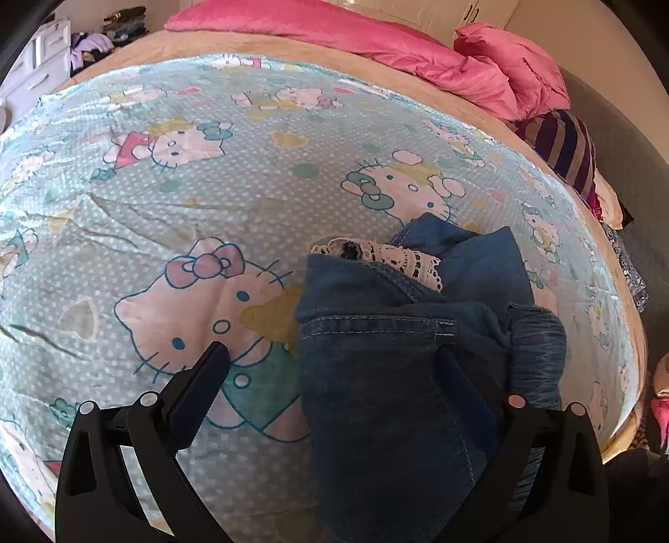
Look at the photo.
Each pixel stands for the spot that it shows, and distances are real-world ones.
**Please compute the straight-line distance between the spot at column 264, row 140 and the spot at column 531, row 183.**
18.2 in

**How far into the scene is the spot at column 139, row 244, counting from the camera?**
4.8 in

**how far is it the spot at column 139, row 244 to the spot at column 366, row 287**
5.3 in

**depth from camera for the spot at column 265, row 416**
3.9 in

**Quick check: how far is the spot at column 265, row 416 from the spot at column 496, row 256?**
7.1 in

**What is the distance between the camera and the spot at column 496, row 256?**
6.4 in

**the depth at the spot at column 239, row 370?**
4.2 in

